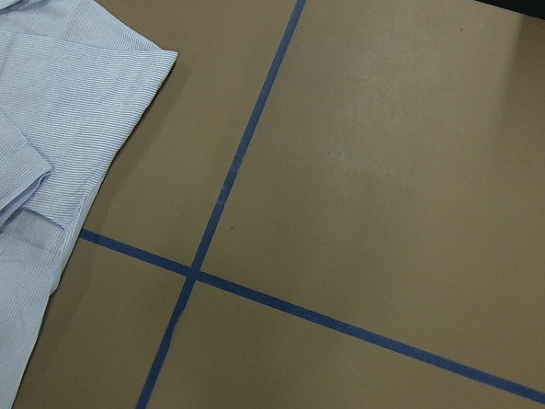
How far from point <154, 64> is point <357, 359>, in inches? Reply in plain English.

Point <154, 64> lies at a distance from point <357, 359> of about 14.9 in.

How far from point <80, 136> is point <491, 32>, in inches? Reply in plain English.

Point <80, 136> lies at a distance from point <491, 32> of about 18.7 in.

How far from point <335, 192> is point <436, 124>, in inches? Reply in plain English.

Point <335, 192> lies at a distance from point <436, 124> of about 5.3 in.

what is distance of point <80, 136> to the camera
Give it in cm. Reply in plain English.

Point <80, 136> lies at roughly 45.7 cm from the camera.

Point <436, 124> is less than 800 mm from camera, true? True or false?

True

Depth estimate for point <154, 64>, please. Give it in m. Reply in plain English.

Relative to the camera, point <154, 64> sits at a depth of 0.473 m.

